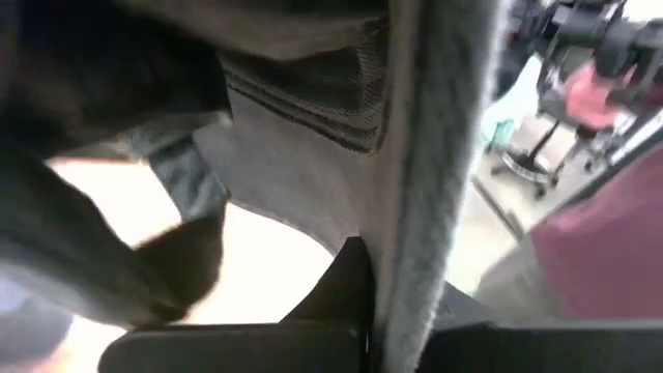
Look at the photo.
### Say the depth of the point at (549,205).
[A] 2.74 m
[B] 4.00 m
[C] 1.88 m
[A]

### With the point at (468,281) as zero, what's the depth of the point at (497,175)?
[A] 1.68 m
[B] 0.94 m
[B]

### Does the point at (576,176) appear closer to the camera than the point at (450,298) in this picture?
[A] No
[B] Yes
[A]

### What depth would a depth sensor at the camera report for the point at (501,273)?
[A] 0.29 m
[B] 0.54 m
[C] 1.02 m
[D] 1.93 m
[C]

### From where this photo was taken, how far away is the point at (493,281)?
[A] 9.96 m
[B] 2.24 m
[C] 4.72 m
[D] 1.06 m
[D]

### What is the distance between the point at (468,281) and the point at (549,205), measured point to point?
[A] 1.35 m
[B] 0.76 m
[A]

